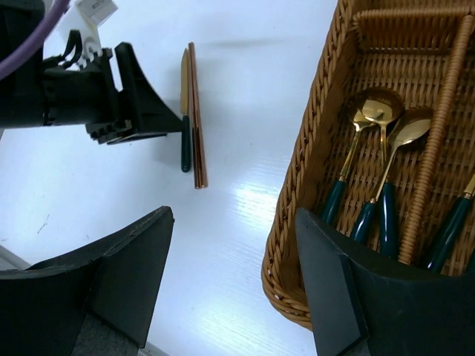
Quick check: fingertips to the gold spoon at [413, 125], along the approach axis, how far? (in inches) 4.8 inches
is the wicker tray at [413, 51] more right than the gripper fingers Yep
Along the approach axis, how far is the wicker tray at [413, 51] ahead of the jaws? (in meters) 0.193 meters
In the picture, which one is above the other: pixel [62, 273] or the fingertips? The fingertips
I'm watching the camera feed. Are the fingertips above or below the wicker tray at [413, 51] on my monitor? Below
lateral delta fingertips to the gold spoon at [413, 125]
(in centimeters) Right 15.8 centimeters
